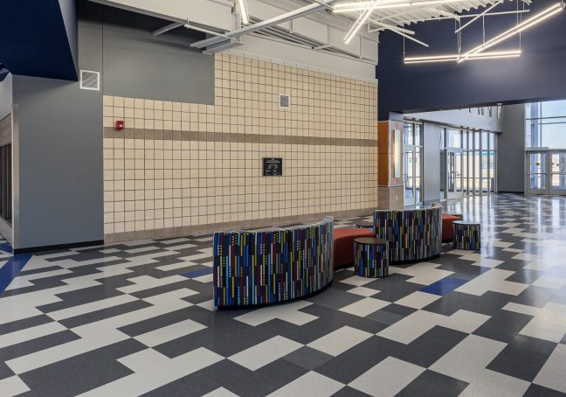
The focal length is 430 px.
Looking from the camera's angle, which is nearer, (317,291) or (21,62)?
(317,291)

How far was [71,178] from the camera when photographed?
23.7 ft

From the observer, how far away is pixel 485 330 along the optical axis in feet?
12.4

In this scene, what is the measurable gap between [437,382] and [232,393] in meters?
1.32

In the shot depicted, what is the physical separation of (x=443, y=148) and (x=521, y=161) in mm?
6632

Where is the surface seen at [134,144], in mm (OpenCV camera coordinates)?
(-2812, -1027, 7920)

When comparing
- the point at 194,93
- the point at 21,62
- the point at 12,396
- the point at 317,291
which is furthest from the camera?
the point at 194,93

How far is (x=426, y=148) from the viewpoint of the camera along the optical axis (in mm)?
15741

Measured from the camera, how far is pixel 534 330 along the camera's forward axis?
3815 mm

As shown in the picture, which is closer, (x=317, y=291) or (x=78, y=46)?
(x=317, y=291)

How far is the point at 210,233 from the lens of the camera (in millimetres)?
9004

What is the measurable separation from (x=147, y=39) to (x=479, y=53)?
7.46m

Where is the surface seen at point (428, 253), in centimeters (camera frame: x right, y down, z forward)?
(216, 80, 650)

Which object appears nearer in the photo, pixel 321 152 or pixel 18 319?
pixel 18 319

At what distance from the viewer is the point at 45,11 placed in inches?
159

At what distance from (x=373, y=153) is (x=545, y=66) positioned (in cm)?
476

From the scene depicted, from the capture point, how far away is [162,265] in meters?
6.13

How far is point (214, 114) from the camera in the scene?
9.07 m

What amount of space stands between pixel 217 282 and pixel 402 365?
189 cm

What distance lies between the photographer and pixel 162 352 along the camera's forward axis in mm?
3278

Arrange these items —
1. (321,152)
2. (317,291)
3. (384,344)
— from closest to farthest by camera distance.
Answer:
(384,344), (317,291), (321,152)

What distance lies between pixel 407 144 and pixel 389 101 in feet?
9.71

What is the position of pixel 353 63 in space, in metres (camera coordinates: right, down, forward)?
(1.99, -3.87, 12.02)
